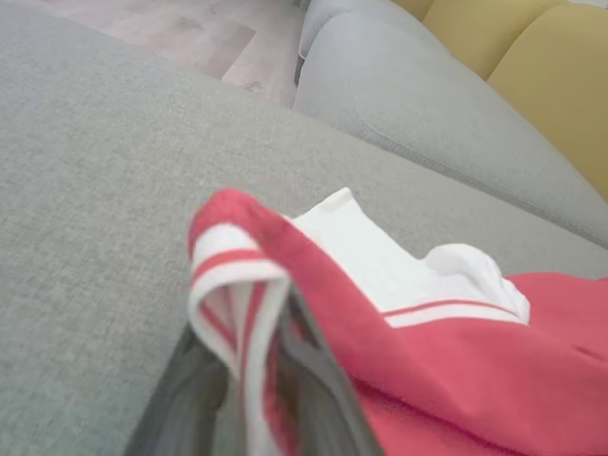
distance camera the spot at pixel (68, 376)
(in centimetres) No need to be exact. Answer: about 12 centimetres
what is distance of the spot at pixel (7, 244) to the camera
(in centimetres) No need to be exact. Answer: about 14 centimetres
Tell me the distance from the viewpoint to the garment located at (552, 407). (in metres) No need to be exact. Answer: about 0.14 metres
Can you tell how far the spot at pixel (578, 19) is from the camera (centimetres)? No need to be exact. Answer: about 124 centimetres
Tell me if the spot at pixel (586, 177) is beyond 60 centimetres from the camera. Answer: yes
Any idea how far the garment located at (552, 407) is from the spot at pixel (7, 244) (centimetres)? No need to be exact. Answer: about 20 centimetres
